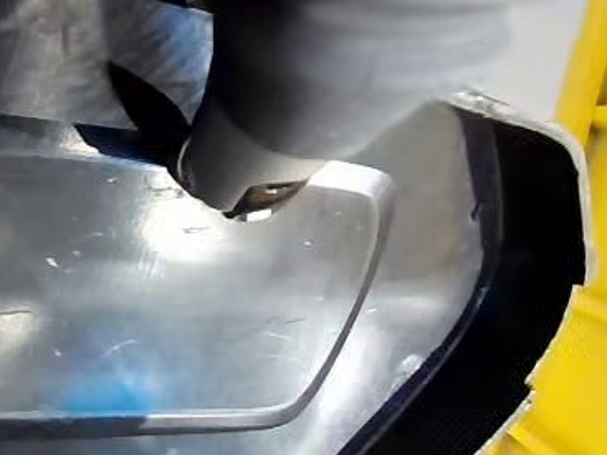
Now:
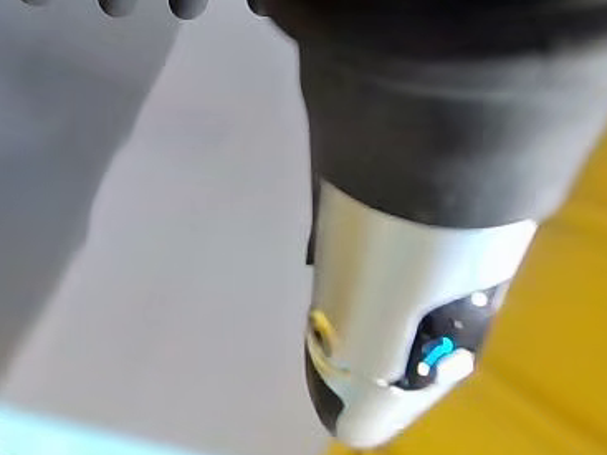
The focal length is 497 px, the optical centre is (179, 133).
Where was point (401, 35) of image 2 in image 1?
on the gripper
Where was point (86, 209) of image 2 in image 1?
hidden
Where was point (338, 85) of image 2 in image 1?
on the gripper
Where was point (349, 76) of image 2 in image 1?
on the gripper
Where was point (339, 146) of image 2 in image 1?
on the gripper
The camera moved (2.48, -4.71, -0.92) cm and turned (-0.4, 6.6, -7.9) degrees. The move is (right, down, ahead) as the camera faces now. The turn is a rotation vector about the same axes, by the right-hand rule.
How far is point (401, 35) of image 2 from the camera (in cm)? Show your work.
Match in image 1: it moves with the camera, so can't triangulate
Estimated depth: about 6.1 cm
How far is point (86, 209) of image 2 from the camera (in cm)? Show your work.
Match in image 1: hidden, so can't triangulate
Estimated depth: about 77.3 cm
